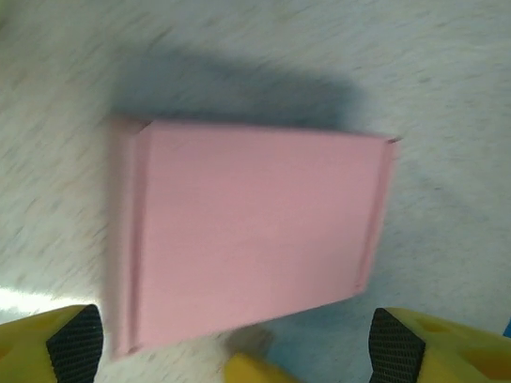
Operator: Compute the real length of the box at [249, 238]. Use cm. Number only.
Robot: 16.0
